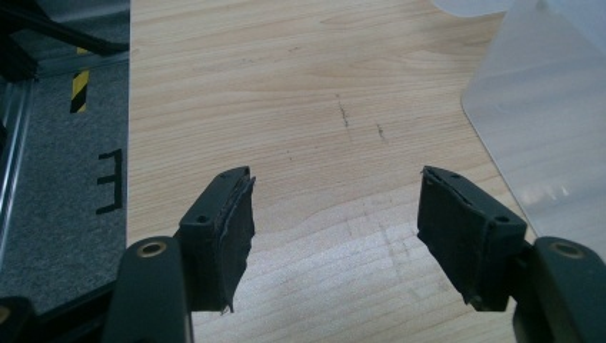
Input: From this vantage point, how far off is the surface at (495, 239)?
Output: I'd say 7 centimeters.
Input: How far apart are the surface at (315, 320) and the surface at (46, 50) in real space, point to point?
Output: About 145 centimeters.
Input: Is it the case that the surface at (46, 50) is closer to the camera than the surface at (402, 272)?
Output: no
